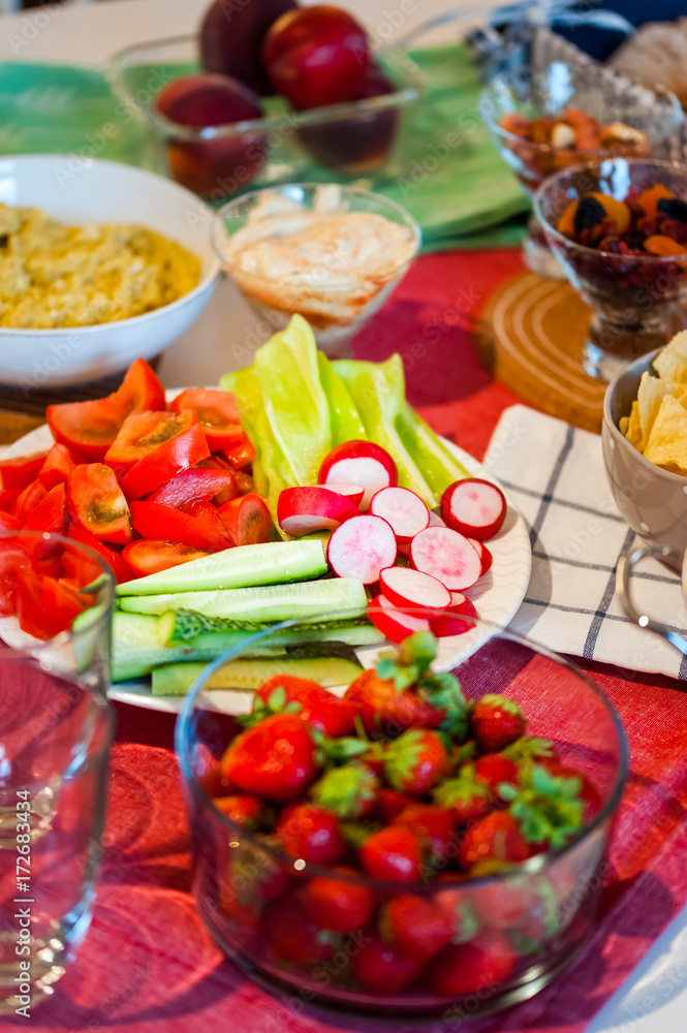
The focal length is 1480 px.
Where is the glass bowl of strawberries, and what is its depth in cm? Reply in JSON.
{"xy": [400, 818], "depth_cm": 54.6}
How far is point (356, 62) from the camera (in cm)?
107.3
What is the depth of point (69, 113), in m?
1.202
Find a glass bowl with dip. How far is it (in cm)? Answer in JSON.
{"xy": [315, 255], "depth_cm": 88.0}
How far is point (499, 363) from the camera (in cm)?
92.4
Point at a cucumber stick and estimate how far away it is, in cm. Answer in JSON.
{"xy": [260, 601], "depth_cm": 67.3}
